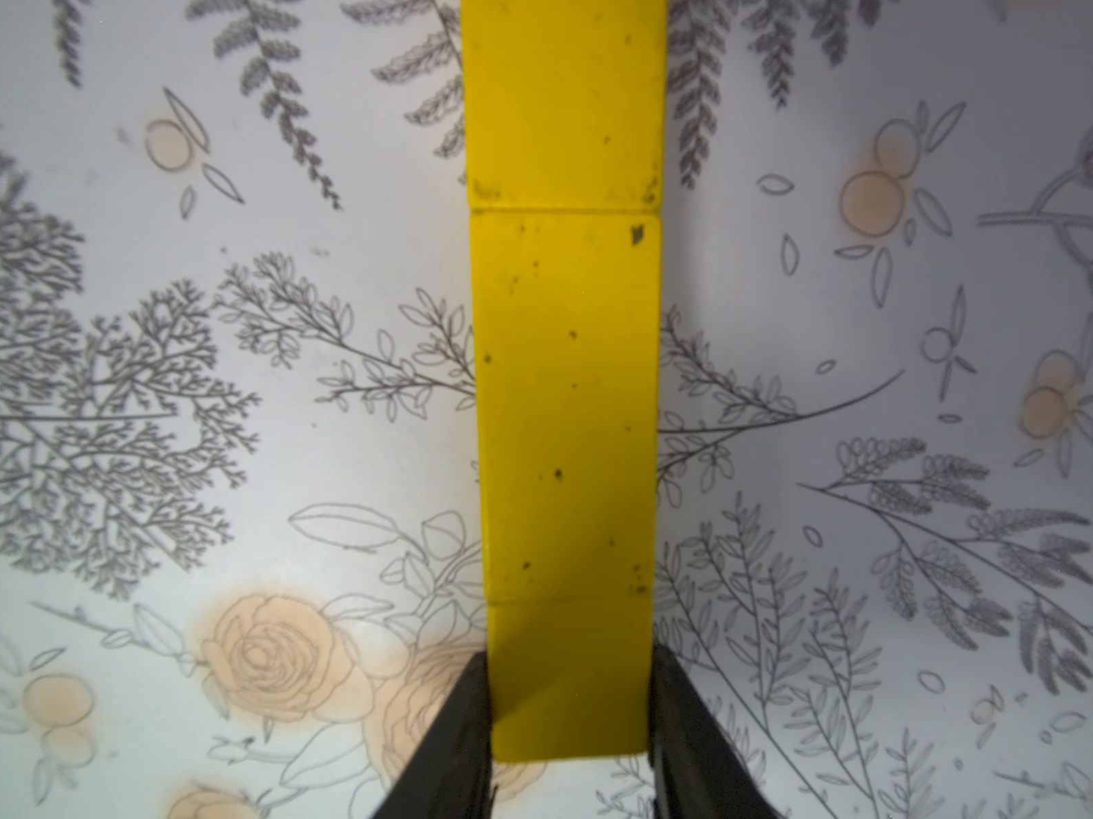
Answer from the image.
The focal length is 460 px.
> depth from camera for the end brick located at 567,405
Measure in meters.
About 0.08 meters.
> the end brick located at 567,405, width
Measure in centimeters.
My estimate is 3 centimeters.
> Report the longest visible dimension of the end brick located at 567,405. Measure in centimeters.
That's around 9 centimeters.
